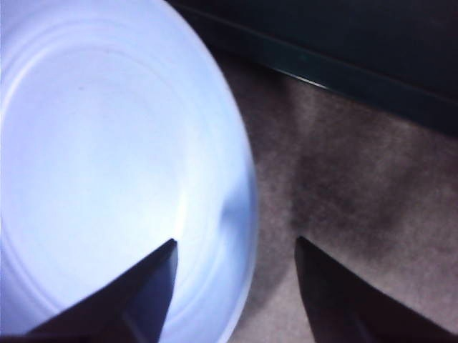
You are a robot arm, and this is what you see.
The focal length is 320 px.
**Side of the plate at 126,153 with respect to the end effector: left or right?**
left

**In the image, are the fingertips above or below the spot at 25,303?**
above

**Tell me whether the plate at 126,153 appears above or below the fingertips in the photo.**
above

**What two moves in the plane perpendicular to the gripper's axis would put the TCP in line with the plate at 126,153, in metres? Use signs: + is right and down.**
[-0.053, -0.023]

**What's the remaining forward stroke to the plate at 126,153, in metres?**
0.043

